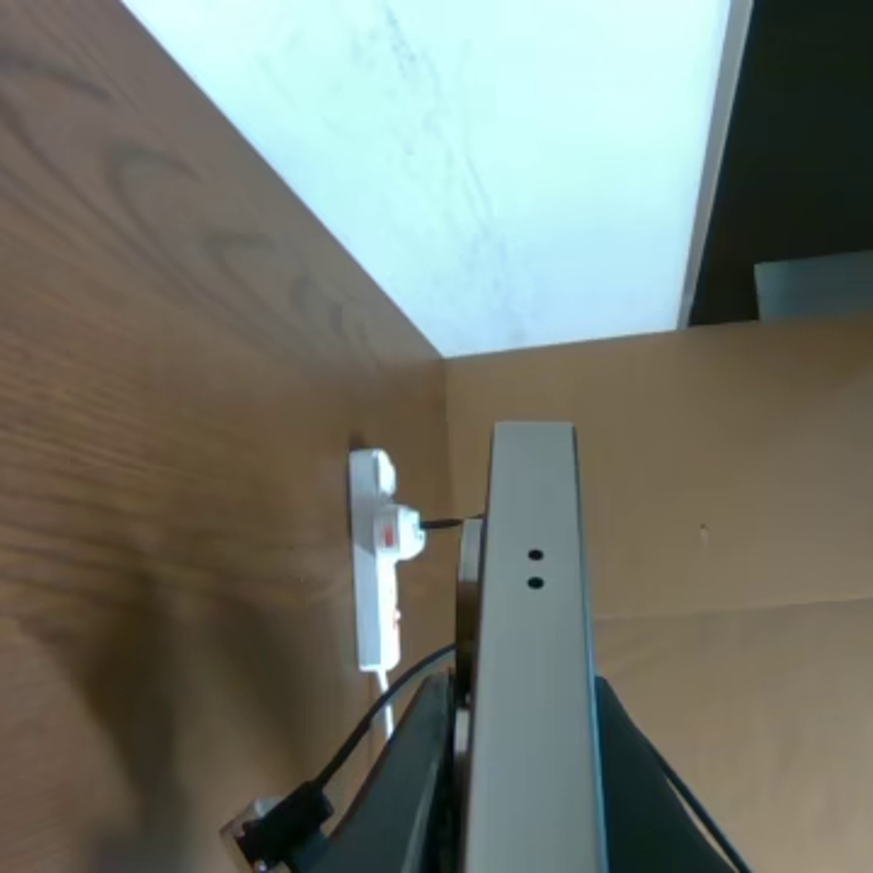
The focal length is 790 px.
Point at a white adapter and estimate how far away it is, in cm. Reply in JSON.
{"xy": [386, 525], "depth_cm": 73.4}
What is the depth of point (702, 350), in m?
1.167
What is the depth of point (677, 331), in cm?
117.9
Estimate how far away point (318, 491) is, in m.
0.683
